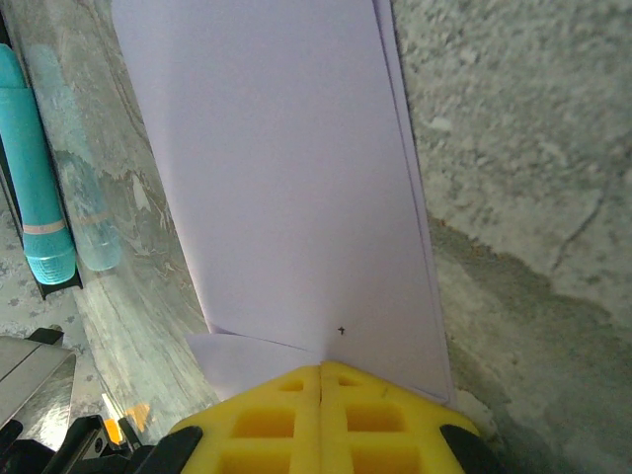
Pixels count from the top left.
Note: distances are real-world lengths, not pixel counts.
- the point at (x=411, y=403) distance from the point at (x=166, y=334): 7.0 in
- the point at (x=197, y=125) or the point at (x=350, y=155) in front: the point at (x=350, y=155)
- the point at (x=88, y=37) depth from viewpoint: 7.0 in
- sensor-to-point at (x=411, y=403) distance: 2.8 in
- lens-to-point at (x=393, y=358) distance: 3.0 in
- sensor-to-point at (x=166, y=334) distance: 8.4 in
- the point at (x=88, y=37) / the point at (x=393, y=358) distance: 7.8 in
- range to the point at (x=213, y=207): 4.5 in
